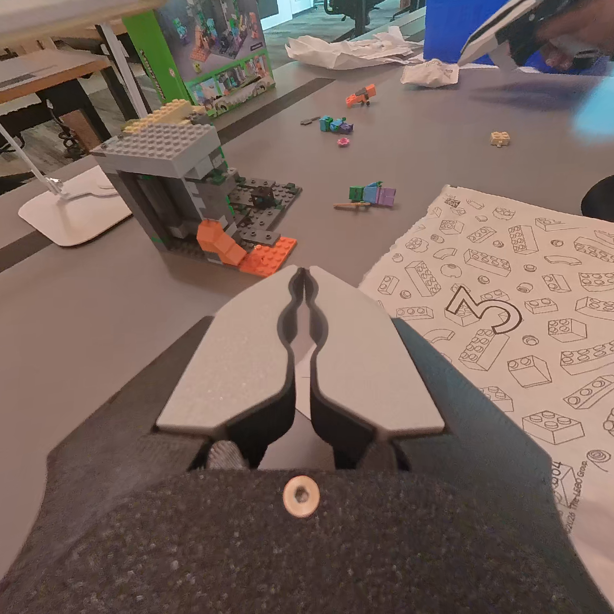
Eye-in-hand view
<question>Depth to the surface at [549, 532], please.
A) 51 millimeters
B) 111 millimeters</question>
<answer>A</answer>
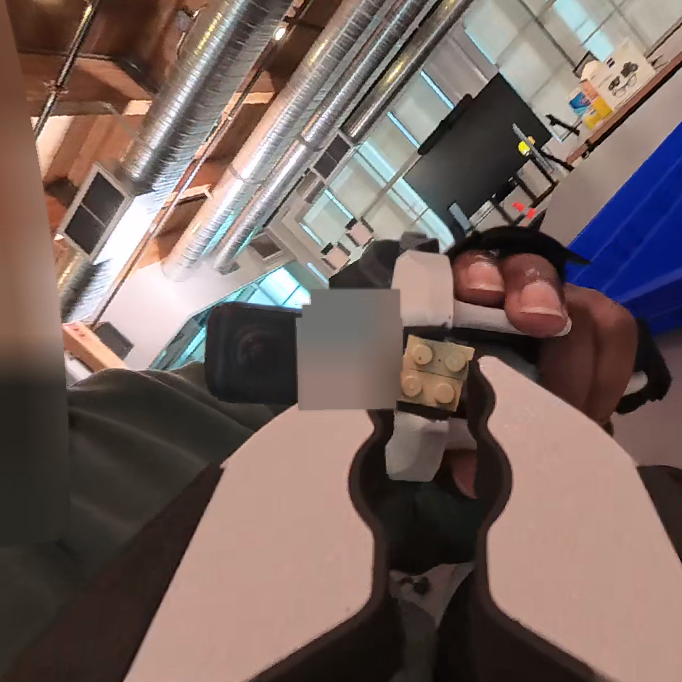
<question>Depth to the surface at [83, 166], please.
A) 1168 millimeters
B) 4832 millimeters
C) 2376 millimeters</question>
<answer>B</answer>
